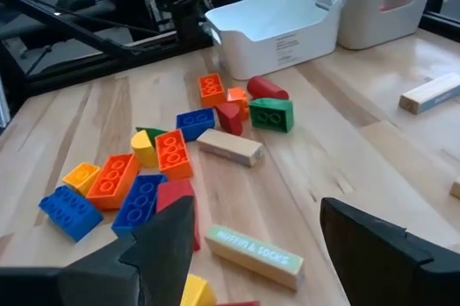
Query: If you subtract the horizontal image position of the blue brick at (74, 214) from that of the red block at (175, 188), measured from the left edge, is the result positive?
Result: yes
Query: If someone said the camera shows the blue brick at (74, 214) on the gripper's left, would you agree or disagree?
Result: agree
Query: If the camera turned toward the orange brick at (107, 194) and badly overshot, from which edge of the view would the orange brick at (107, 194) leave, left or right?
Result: right
